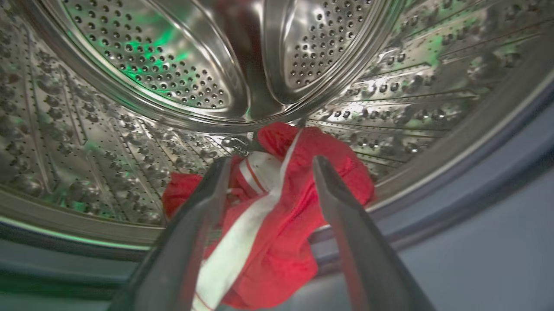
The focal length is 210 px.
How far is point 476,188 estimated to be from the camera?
12.0 centimetres

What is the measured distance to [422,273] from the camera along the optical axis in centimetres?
12.0

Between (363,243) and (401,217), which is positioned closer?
(363,243)

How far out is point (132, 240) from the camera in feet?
0.48

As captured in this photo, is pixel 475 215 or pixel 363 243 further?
pixel 475 215

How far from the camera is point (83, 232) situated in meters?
0.13

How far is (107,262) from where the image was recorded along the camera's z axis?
12.8 cm

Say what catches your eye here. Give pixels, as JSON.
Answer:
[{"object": "washing machine drum", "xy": [129, 65]}]

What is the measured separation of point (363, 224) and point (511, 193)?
0.343 feet

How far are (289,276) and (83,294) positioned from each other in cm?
11.3

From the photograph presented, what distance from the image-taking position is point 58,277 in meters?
0.10

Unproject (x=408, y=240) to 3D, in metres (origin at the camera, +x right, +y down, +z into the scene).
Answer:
(0.085, 0.058, 0.134)

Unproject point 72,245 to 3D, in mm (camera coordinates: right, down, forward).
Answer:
(-120, 57, 120)

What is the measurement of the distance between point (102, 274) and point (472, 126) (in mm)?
252

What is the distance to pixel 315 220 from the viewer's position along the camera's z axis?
0.445 ft

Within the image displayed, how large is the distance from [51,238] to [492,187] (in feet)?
0.82

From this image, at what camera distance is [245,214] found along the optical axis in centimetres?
14.2

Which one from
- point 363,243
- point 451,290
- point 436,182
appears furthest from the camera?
point 436,182
